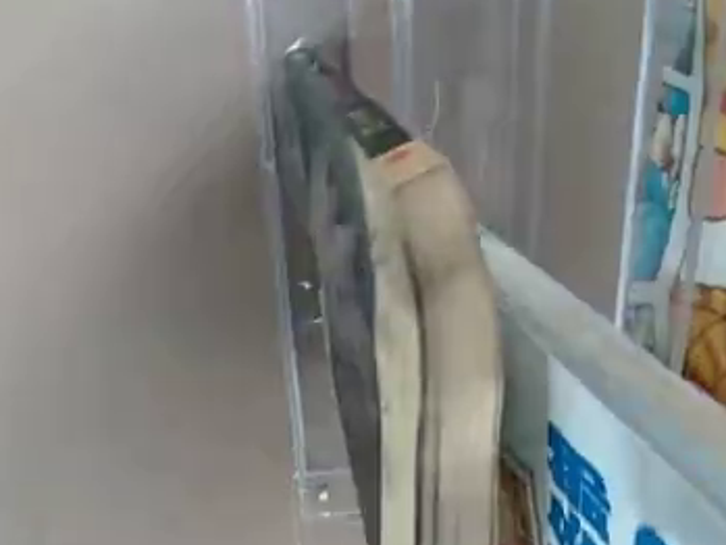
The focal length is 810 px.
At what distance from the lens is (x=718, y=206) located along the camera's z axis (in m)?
0.178

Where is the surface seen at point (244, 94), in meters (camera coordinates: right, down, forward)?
(-0.052, -0.077, 0.354)

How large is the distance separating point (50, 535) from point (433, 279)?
37.3 cm

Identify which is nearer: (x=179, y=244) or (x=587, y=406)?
(x=587, y=406)

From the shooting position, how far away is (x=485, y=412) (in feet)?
0.546

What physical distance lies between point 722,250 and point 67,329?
0.312 m

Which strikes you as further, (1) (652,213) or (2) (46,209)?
(2) (46,209)

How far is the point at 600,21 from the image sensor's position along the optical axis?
0.351 meters

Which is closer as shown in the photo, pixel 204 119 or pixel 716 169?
pixel 716 169

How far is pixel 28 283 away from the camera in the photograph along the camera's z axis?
0.381m

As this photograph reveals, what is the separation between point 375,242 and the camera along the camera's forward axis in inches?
6.56

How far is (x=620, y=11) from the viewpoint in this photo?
0.350 metres

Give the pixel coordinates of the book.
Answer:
[408,460]

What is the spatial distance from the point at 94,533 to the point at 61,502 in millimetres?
27

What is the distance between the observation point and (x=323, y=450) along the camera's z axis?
1.406ft

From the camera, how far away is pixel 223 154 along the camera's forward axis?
1.194 feet

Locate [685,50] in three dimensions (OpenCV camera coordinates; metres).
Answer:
(0.070, -0.048, 0.182)

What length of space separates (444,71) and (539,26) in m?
0.044
